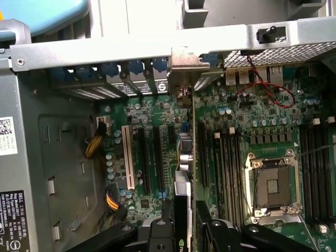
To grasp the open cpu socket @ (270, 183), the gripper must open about 0.077m.
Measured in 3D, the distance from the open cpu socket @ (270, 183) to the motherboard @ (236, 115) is 0.108m.
